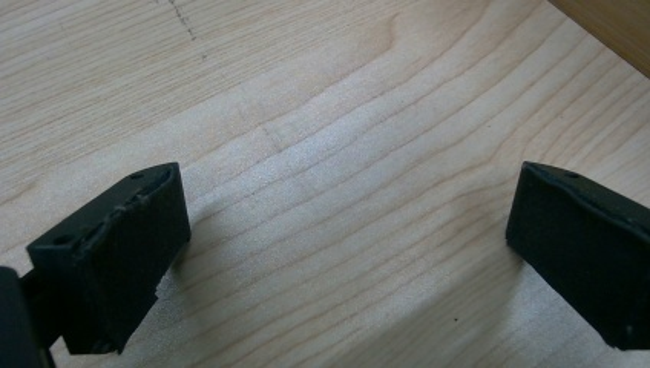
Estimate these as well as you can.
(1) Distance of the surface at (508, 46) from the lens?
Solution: Around 4.8 in
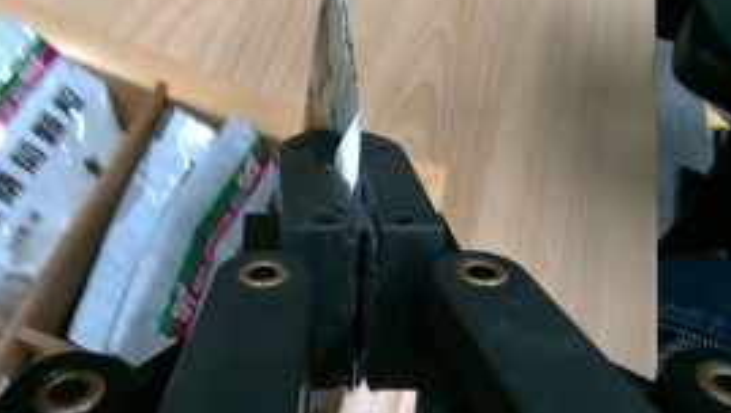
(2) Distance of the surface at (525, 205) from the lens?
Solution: Around 10.4 in
